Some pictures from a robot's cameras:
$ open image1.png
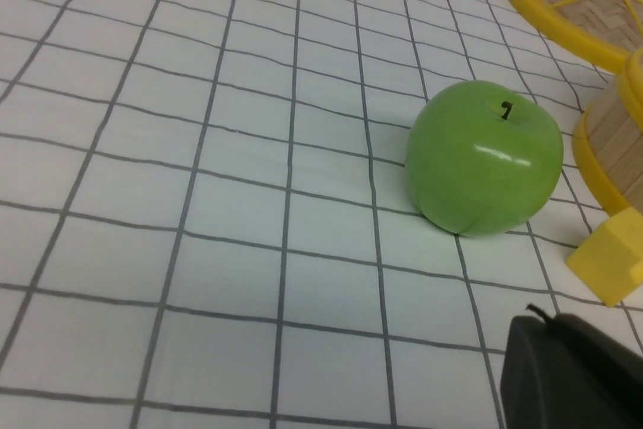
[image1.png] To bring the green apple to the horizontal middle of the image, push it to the left.
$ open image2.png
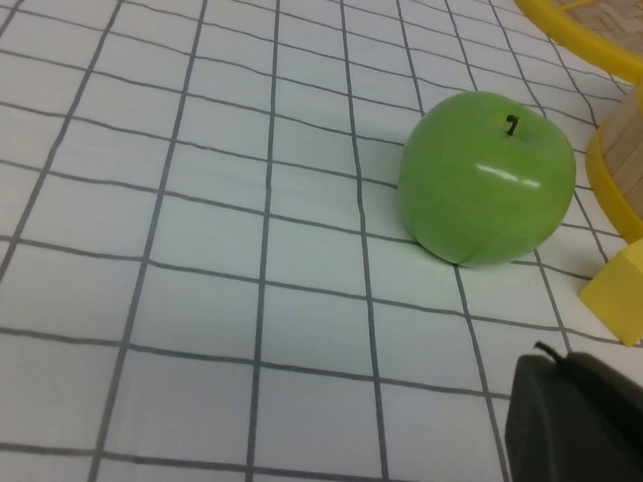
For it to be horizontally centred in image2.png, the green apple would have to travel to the left.
